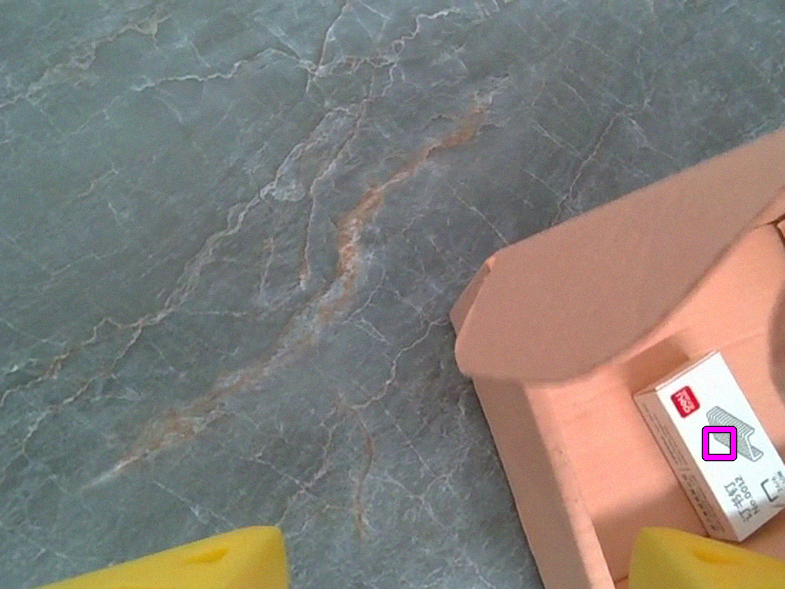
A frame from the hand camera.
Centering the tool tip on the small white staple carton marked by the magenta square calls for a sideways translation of 0.085 m right.
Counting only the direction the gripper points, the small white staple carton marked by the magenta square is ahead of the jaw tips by 0.082 m.
